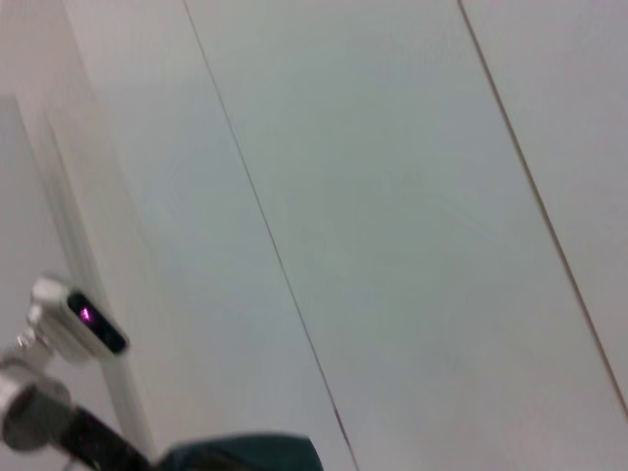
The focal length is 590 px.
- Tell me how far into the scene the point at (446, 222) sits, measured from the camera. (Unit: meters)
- It's about 0.52 meters away.
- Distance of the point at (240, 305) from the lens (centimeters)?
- 82 centimeters, roughly.
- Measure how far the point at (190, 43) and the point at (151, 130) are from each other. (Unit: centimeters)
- Just about 19 centimeters.
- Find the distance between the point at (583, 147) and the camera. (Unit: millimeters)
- Roughly 422 millimeters.
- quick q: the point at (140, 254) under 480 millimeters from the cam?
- No
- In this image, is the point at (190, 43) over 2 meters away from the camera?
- No
